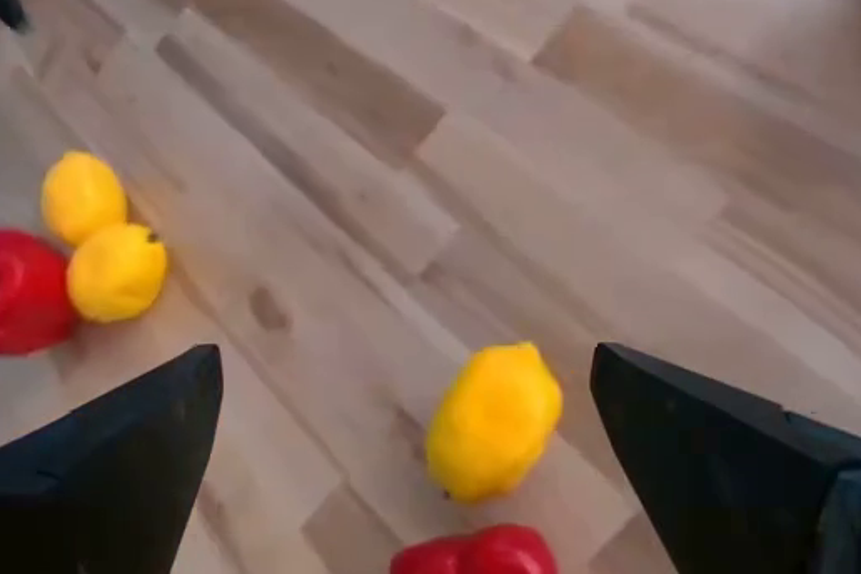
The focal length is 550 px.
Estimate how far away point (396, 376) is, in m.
0.282
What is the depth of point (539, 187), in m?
0.270
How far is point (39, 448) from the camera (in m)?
0.065
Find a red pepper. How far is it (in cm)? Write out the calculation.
Location: (508, 549)
Edges: (407, 548), (548, 548)
Size in pixels = 548 - 407 = 141 px
True size ≈ 5.1 cm
Distance = focal length * true size / size in pixels = 550 * 5.1 / 141 = 19.9 cm
